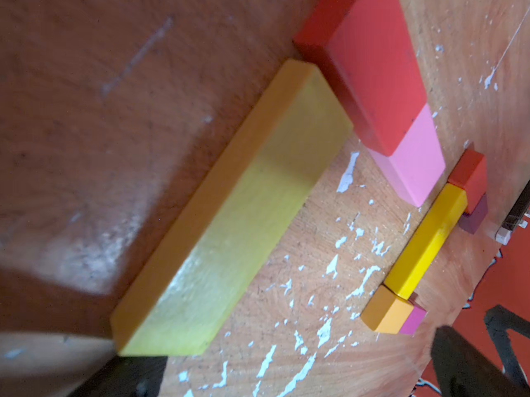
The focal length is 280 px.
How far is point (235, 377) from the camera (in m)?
0.135
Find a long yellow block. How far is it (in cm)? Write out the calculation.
Pixel: (181, 297)
Endpoints: (142, 355), (327, 84)
Size in pixels = sqrt((327 - 142)**2 + (355 - 84)**2) = 328 px
Real size ~ 8.9 cm
Distance = focal length * real size / size in pixels = 280 * 8.9 / 328 = 7.6 cm
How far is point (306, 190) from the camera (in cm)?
9.2
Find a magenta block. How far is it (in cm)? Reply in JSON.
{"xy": [412, 168], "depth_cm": 13.6}
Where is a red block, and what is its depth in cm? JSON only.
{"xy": [352, 38], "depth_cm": 8.1}
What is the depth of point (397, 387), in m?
0.450
